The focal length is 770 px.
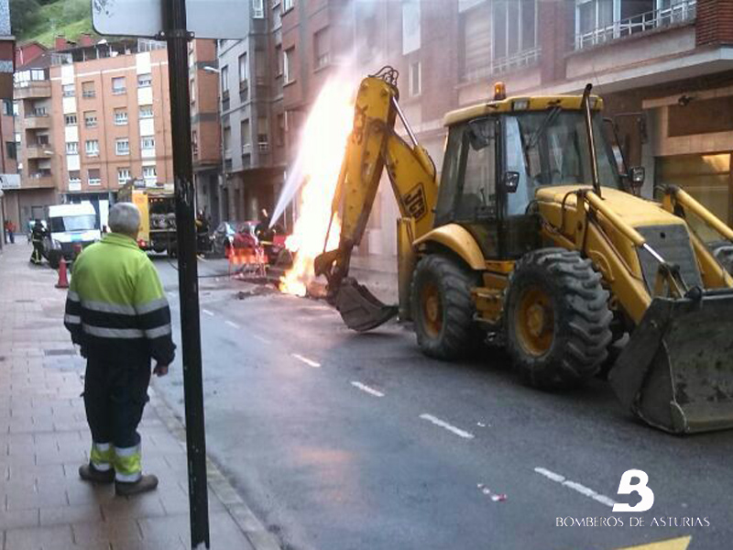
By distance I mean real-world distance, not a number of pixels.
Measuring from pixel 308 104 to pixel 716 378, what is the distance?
23.3 m

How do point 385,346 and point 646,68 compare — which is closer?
point 385,346

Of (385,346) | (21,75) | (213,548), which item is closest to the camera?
(213,548)

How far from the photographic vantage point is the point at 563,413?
6316 mm

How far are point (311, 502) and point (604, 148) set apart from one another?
5010 millimetres

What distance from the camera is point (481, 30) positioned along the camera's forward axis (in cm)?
1806

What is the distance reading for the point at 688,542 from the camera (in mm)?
3900

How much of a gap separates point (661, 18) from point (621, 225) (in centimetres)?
797

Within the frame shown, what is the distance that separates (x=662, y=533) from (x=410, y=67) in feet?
63.0

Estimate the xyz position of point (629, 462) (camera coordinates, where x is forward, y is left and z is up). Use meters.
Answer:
(5.09, -1.74, -1.24)

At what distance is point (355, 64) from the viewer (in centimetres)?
2417

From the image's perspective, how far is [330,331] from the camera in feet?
36.7

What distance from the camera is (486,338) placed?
870cm

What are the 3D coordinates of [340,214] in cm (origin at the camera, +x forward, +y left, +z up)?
(1070, 36, 83)

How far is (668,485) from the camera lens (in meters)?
4.69

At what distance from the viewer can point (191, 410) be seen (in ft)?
10.5

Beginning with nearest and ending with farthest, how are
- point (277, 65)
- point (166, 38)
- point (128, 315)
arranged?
point (166, 38) → point (128, 315) → point (277, 65)

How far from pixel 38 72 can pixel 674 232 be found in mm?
74003

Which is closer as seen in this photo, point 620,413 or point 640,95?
point 620,413

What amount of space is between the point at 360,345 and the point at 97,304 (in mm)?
5862

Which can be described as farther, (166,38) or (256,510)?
(256,510)

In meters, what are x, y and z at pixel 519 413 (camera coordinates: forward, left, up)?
(6.38, -1.27, -1.15)

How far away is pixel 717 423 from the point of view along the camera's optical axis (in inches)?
220
